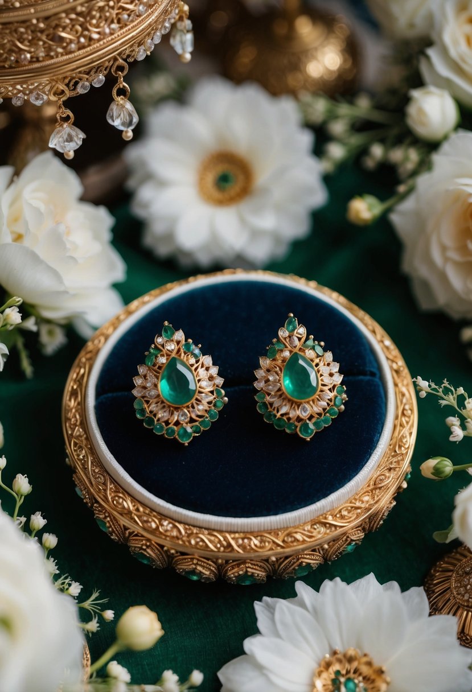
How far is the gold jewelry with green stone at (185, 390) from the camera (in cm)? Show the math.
Edge pixels: (199, 346), (149, 429)
Actual size ≈ 2.4 cm
Size in the image = sqrt((199 - 149)^2 + (429 - 346)^2) = 97 px
Focal length ≈ 1210 px
Distance = focal length * actual size / size in the image = 1210 * 2.4 / 97 = 29.9 cm
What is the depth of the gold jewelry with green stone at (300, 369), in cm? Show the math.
Edge pixels: (260, 357), (330, 423)
Actual size ≈ 2.4 cm
Size in the image = sqrt((330 - 260)^2 + (423 - 357)^2) = 96 px
Distance = focal length * actual size / size in the image = 1210 * 2.4 / 96 = 30.2 cm
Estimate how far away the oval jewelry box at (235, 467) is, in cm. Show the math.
Edge pixels: (61, 425), (416, 425)
Actual size ≈ 8.9 cm
Size in the image = 416 - 61 = 355 px
Distance = focal length * actual size / size in the image = 1210 * 8.9 / 355 = 30.3 cm
